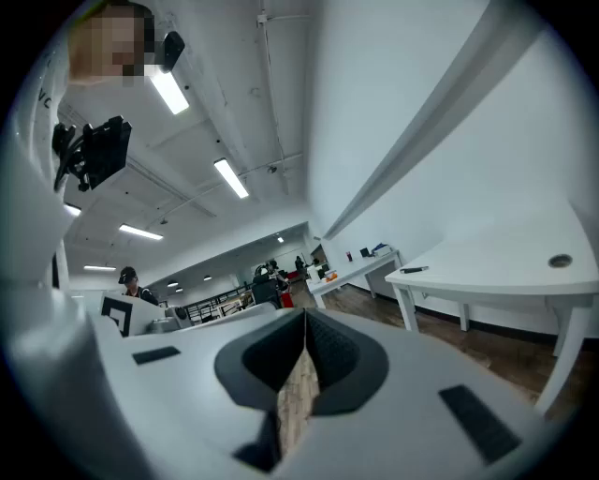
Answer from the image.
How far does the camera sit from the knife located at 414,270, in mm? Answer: 568 mm
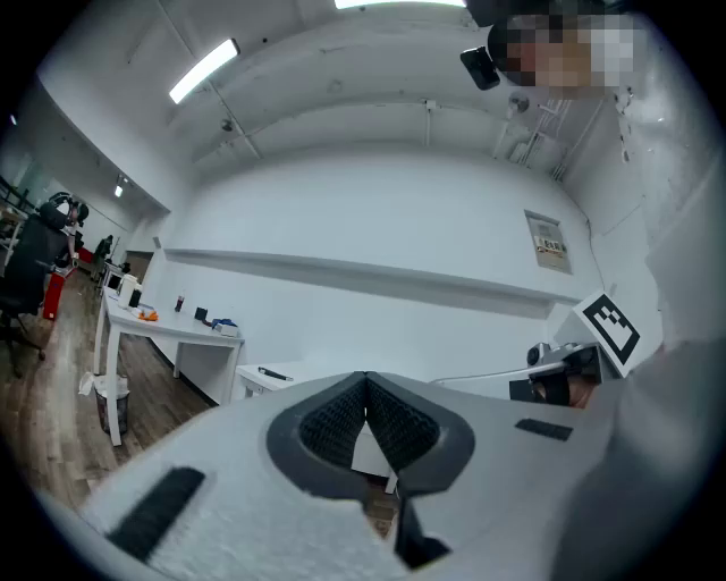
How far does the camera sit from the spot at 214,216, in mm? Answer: 1709 mm
